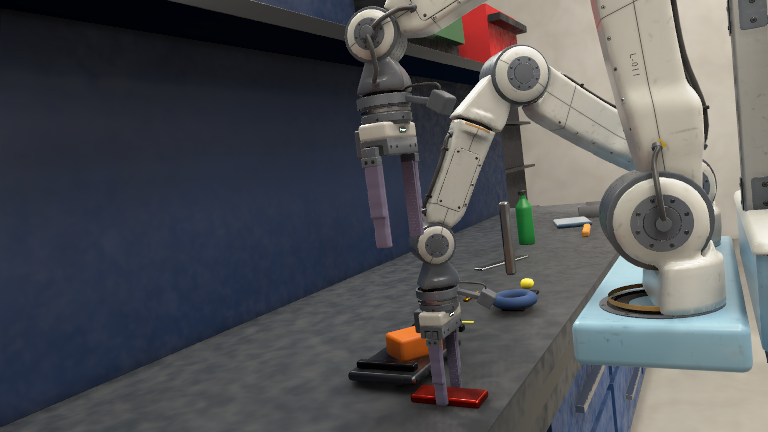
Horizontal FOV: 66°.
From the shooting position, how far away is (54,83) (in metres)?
1.23

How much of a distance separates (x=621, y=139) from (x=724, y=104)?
6262mm

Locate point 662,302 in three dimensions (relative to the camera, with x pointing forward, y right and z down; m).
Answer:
(0.621, 0.294, 0.091)

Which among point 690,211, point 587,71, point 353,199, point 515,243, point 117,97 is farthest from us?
point 587,71

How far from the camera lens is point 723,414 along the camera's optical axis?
8.370 feet

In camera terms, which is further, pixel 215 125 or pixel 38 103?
pixel 215 125

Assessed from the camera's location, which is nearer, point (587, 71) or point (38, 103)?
point (38, 103)

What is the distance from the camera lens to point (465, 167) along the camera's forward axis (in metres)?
0.91

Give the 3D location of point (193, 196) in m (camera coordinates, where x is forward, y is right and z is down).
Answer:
(1.538, -0.498, -0.051)

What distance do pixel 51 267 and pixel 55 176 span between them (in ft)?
0.62

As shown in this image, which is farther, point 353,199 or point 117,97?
point 353,199

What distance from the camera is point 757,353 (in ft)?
10.39

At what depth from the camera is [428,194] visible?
2.996 ft

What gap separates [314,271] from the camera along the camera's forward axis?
1.97m

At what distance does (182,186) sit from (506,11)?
647.1cm

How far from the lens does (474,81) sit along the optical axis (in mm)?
3254

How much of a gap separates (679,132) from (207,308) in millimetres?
1259

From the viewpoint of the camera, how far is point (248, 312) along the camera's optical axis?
1.69 metres

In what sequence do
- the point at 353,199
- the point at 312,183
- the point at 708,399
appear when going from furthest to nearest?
the point at 708,399 > the point at 353,199 > the point at 312,183

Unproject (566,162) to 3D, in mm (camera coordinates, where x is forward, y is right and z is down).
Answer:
(7065, 2193, -643)

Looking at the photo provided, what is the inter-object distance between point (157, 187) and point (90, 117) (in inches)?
8.88

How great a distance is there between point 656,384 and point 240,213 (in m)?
2.33

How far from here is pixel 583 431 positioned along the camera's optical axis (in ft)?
5.17
